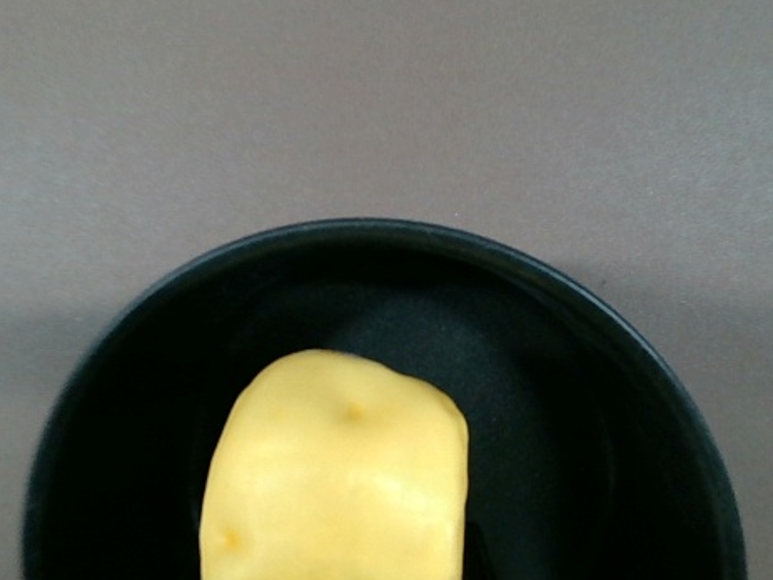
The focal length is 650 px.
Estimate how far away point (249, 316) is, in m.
0.218
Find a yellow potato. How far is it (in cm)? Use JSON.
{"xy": [334, 503], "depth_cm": 12.1}
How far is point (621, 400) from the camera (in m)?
0.198
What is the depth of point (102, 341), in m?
0.164
